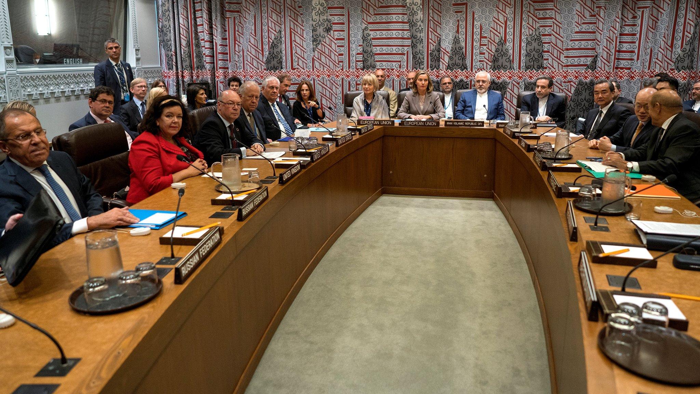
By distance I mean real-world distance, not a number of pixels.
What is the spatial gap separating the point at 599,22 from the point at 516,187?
3837 millimetres

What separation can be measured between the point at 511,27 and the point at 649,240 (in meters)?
5.68

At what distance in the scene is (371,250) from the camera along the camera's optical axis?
3.62 metres

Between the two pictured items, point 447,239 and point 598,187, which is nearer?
point 598,187

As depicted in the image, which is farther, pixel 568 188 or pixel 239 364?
pixel 568 188

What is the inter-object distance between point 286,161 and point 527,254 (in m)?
1.61

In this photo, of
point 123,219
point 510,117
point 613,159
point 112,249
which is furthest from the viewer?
point 510,117

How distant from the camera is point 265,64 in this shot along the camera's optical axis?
294 inches

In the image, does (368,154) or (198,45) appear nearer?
(368,154)

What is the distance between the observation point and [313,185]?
313 centimetres

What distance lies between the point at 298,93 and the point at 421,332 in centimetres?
395

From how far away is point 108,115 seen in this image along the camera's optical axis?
4.02 m

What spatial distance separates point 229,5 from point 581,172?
592 cm

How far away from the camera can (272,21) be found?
732cm

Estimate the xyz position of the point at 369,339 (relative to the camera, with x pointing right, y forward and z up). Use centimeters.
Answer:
(9, 246, -65)

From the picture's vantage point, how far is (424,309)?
9.09 ft

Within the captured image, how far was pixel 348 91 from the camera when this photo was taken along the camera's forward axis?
24.1 ft

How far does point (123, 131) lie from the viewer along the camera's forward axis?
3244mm

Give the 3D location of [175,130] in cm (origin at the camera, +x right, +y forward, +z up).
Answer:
(-91, 281, 35)

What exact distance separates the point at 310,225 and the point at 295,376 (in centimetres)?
110

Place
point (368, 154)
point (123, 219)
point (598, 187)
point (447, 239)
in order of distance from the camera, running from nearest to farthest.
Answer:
point (123, 219) → point (598, 187) → point (447, 239) → point (368, 154)

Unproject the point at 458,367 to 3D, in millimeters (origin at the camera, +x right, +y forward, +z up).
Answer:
(450, 2238, -705)

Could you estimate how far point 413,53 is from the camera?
706cm
